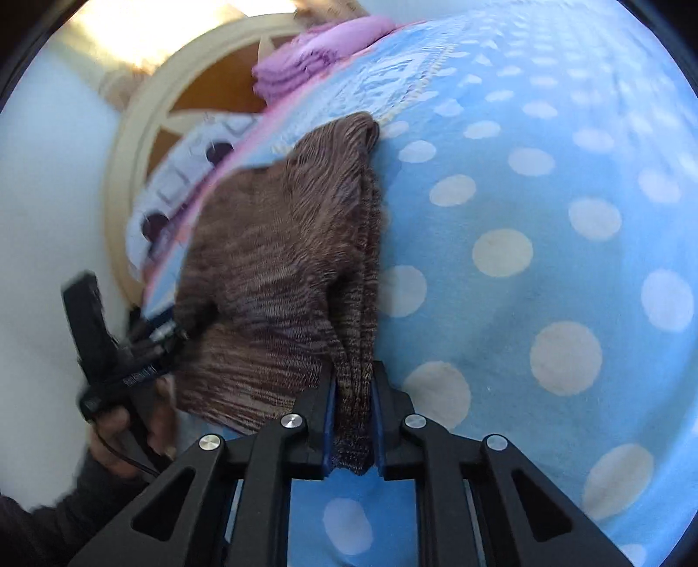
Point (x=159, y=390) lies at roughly 7.6 inches from the camera.
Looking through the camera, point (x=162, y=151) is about 27.9 inches away.
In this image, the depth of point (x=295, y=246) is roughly 5.6 inches.
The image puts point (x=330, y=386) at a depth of 3.9 inches.
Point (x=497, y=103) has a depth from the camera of 6.1 inches.
